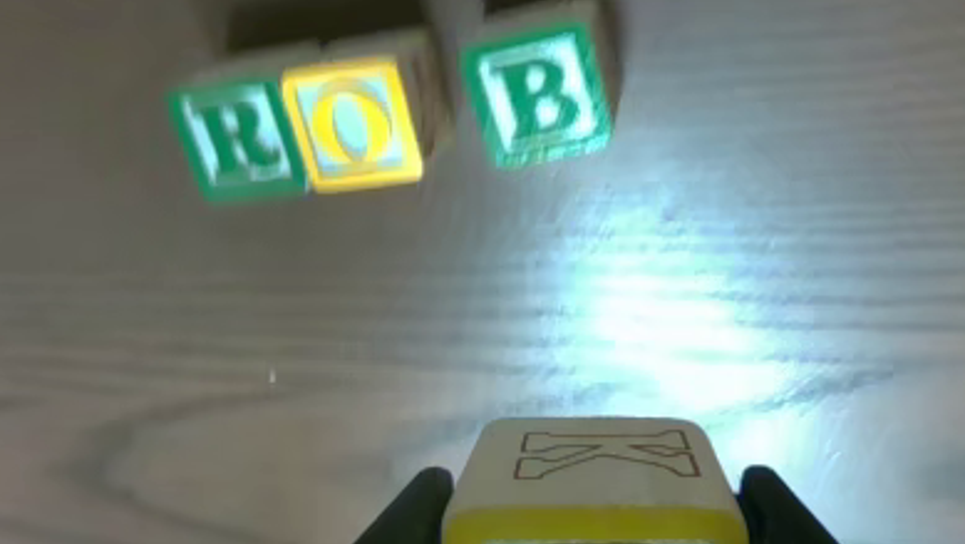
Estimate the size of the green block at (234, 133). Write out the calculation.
Physical size ≈ 2.8 cm
Endpoints: (220, 86), (255, 198)
Size in pixels = √((255 − 220)² + (198 − 86)²) = 117 px
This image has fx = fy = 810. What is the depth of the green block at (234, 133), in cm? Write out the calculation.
Distance from the camera = focal length × physical size / size in pixels = 810 × 2.8 / 117 = 19.4 cm
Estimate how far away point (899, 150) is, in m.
0.209
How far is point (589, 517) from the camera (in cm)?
7.9
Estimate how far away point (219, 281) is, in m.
0.251
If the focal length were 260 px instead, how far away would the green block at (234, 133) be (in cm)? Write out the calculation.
Distance from the camera = focal length × physical size / size in pixels = 260 × 2.8 / 117 = 6.2 cm
